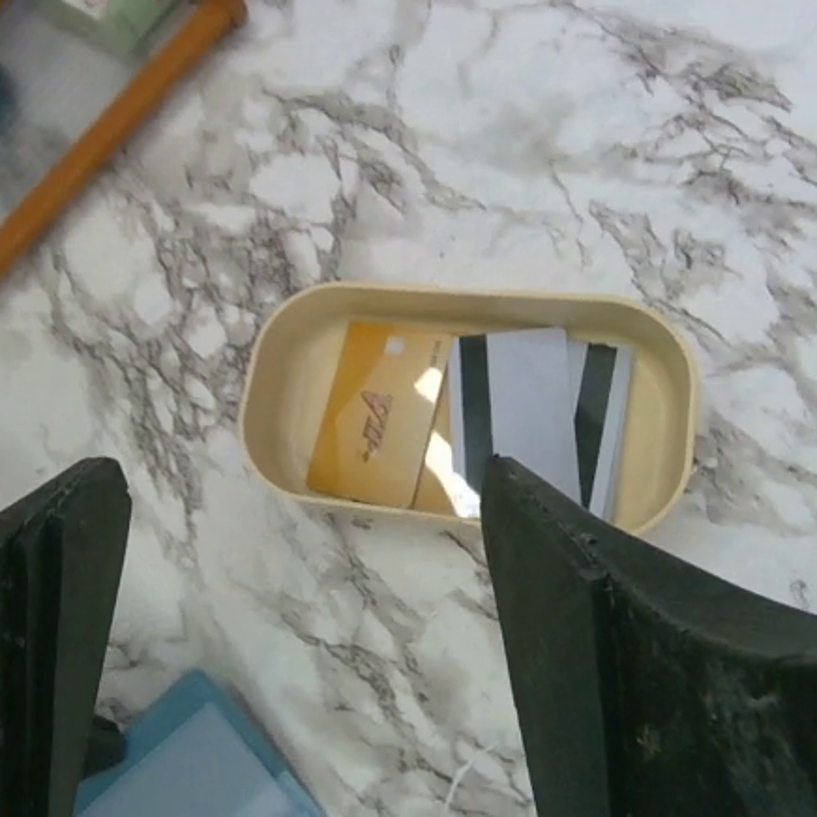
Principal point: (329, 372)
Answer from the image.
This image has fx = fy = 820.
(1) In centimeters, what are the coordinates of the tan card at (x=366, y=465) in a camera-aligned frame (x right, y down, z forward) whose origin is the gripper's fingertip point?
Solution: (2.3, 2.4, 22.9)
